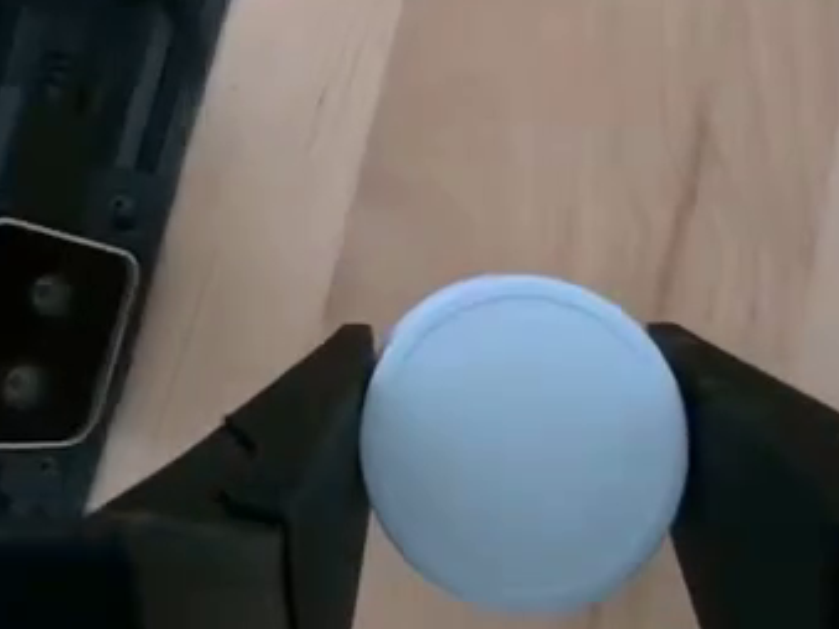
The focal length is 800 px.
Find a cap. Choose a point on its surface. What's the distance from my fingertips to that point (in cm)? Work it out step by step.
Where the fingertips would meet: pixel (504, 355), depth ≈ 10.9 cm
Cap: pixel (377, 451), depth ≈ 8.7 cm
Forward = object depth - fingertip depth = 8.7 - 10.9 = -2.2 cm
Right of the fingertips ≈ -1.6 cm
Down from the fingertips ≈ 0.7 cm
Total distance = √(forward² + right² + down²) = √((-2.2)² + (-1.6)² + 0.7²) = 2.8 cm
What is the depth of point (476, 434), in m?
0.087
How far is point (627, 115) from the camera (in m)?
0.149
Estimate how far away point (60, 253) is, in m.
0.152
